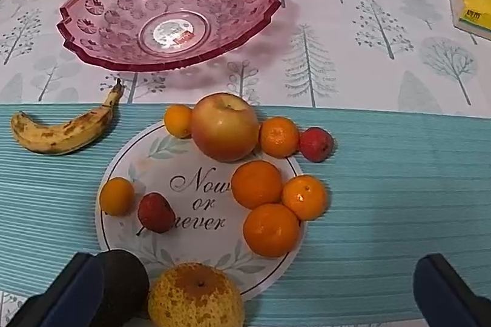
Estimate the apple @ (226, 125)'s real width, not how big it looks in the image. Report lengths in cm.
Best guess: 6.4 cm.

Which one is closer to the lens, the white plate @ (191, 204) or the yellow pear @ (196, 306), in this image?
I'd say the yellow pear.

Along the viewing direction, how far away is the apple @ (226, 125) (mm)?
Around 321 mm.

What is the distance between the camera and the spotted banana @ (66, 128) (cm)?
The spotted banana @ (66, 128) sits about 34.5 cm away.

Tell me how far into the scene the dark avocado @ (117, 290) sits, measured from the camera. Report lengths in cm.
Depth: 24.8 cm.

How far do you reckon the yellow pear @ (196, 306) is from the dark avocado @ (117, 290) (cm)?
approx 6.4 cm

